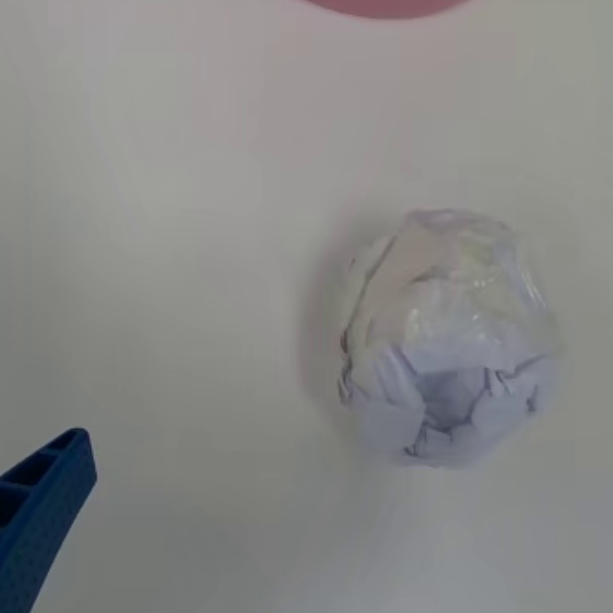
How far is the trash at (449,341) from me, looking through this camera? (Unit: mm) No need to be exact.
around 200 mm

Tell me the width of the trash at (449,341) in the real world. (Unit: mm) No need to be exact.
around 66 mm

